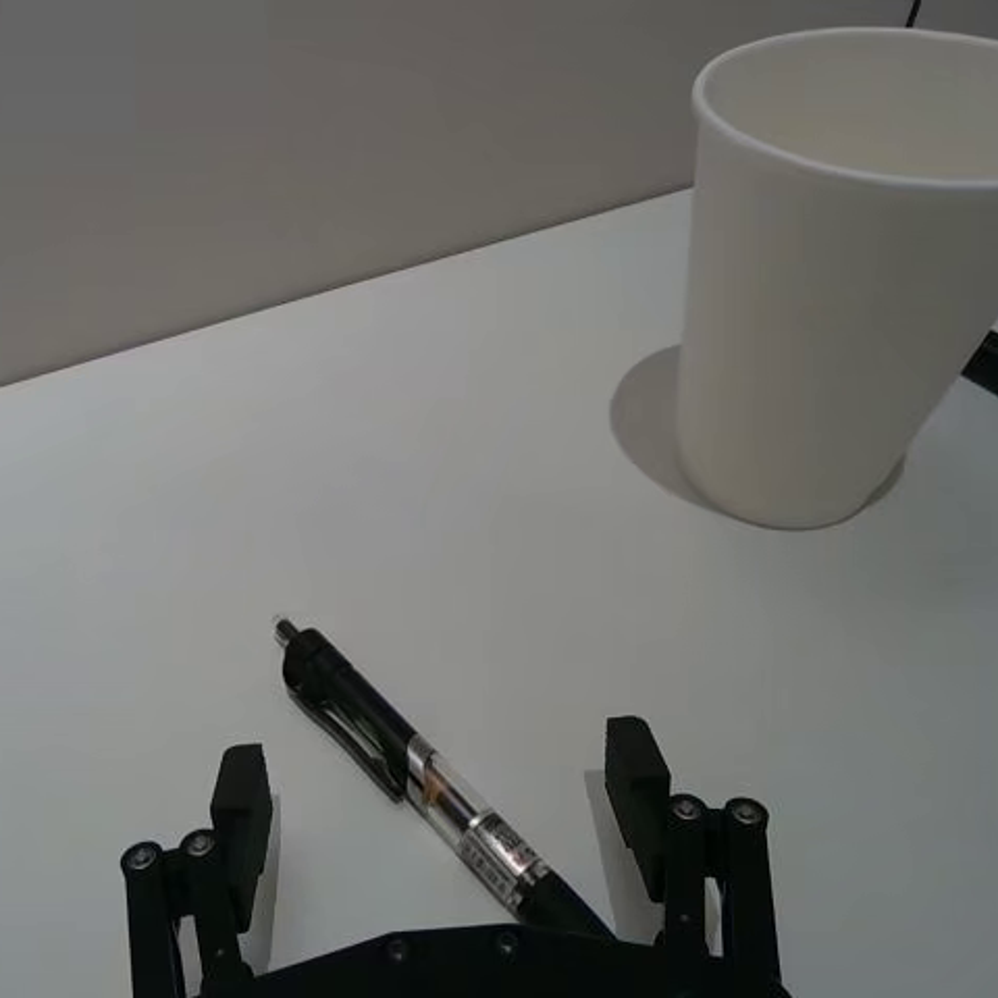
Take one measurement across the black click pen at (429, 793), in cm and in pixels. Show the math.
True size ≈ 1.2 cm
Edge pixels: (414, 808), (453, 770)
Size in the image = sqrt((453 - 414)^2 + (808 - 770)^2) = 54 px
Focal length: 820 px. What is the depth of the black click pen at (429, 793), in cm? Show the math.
Distance = focal length * true size / size in the image = 820 * 1.2 / 54 = 18.2 cm
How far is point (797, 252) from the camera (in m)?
0.174
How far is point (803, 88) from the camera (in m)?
0.209
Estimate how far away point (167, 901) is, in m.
0.148
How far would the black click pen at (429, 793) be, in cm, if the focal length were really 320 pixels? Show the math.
Distance = focal length * true size / size in the image = 320 * 1.2 / 54 = 7.1 cm
